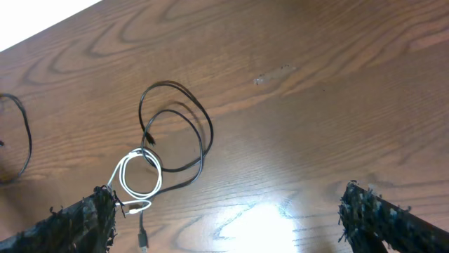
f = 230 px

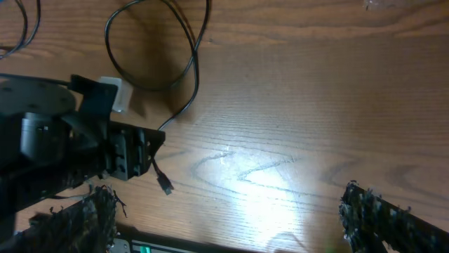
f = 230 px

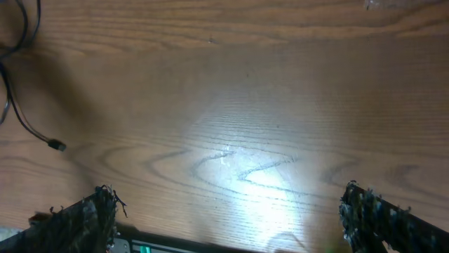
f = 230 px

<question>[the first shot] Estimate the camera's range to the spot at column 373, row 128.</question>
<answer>40.0 cm from the camera.</answer>
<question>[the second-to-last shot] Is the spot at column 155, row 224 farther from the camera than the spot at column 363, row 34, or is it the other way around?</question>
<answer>The farther one is the spot at column 155, row 224.</answer>
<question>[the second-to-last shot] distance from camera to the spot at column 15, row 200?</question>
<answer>It's about 19.1 cm away.</answer>
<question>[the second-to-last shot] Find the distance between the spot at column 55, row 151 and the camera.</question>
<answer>The depth is 20.5 cm.</answer>
